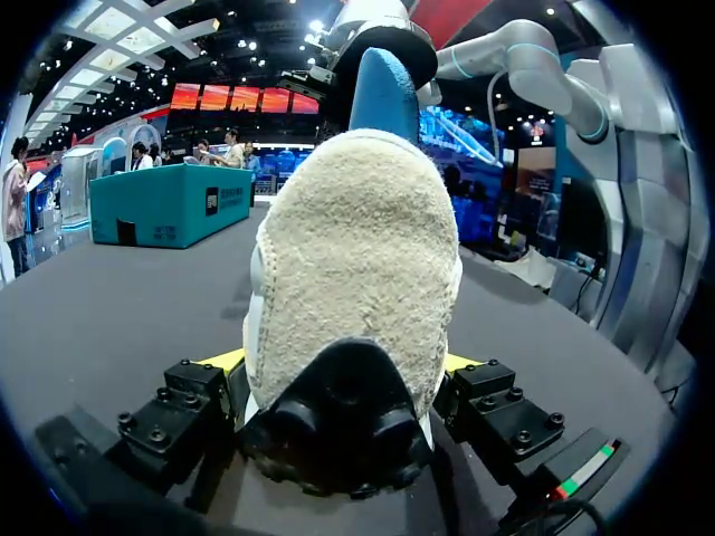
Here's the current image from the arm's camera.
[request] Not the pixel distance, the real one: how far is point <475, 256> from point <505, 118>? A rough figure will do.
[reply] 237 inches
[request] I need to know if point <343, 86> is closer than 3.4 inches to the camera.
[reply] No
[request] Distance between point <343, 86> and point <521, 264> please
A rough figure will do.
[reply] 86 inches
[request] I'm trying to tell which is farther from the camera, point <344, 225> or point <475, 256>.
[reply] Point <475, 256>
